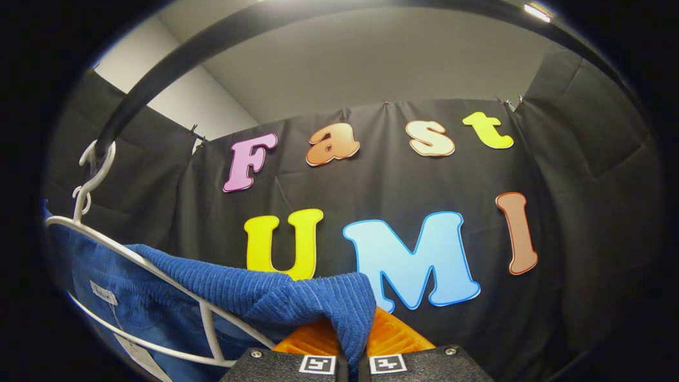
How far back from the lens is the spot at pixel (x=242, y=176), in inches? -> 33.6 in.
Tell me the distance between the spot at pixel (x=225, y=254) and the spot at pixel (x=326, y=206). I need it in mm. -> 441 mm.
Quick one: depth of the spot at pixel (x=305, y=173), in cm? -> 77.8 cm.
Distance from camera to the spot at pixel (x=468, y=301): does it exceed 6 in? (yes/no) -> Yes.
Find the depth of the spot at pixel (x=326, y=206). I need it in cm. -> 66.7 cm.
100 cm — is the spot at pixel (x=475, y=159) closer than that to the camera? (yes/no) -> Yes.
